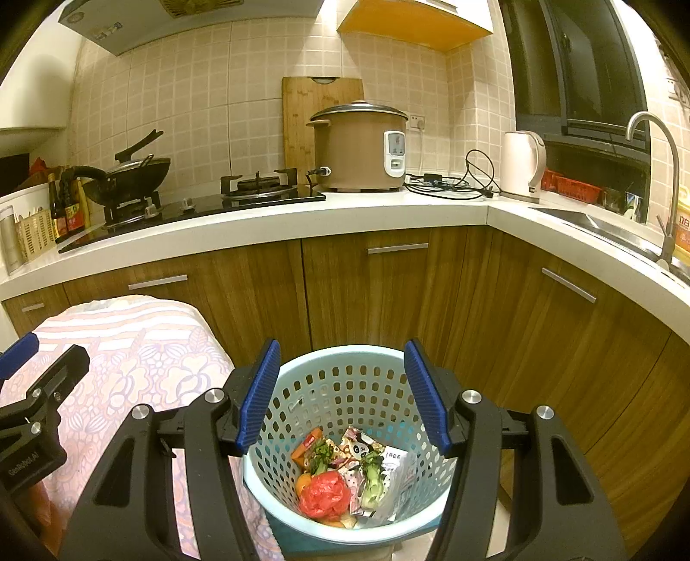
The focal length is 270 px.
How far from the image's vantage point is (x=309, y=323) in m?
0.568

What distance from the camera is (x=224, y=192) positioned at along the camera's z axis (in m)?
0.674

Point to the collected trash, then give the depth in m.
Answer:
(354,474), 0.332 m

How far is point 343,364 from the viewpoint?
0.372m

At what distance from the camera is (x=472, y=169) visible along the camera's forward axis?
3.125 ft

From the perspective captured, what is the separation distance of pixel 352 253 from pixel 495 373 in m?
0.501

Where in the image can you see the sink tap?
(675,172)

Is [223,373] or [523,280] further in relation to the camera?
[523,280]

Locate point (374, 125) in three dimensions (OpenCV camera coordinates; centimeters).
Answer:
(7.2, -37.9, 56.6)

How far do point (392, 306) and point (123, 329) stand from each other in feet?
1.801

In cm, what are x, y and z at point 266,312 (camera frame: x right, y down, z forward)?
(-15.9, 6.4, 52.8)

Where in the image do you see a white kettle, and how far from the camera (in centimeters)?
(522, 166), 64.9 centimeters

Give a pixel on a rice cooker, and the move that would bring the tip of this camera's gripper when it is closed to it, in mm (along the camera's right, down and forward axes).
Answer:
(360, 146), offset (38, -364, 459)

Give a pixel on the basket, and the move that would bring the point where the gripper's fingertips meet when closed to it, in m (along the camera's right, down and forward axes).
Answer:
(345, 358), offset (0.000, 0.074, 0.239)

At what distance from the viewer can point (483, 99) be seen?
80.5 cm

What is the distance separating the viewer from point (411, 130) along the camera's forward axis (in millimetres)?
988

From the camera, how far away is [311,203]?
50.6 centimetres

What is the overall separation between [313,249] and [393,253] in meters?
0.169

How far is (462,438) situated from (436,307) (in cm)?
62.8

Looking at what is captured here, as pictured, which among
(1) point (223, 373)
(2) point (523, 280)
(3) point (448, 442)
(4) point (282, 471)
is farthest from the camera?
(2) point (523, 280)

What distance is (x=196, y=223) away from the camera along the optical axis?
1.388 ft

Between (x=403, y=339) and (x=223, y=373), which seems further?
(x=403, y=339)
